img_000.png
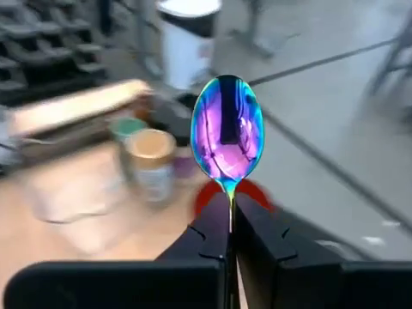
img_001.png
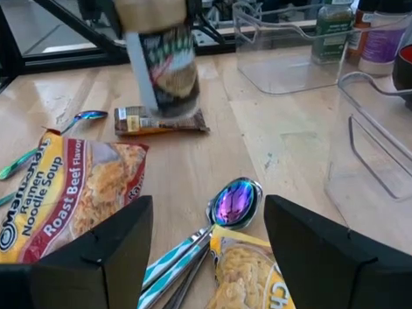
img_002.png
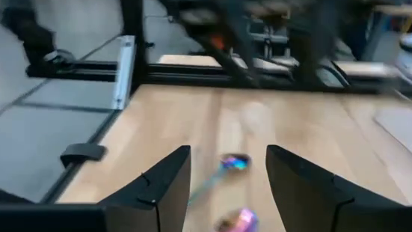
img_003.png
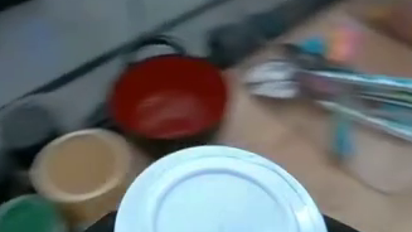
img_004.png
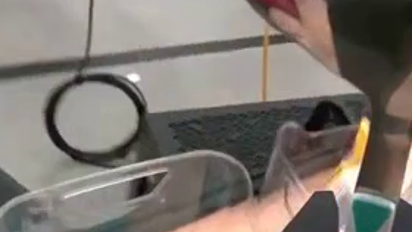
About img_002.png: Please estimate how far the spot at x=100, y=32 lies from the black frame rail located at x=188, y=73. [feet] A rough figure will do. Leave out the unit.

11

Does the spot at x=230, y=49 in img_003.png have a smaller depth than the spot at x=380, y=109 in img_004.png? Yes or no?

No.

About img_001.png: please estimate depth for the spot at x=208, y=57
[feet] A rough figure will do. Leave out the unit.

2

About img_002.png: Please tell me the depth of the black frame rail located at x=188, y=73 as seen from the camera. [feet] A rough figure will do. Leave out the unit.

2

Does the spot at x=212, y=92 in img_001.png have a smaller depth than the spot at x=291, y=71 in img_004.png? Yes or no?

Yes.

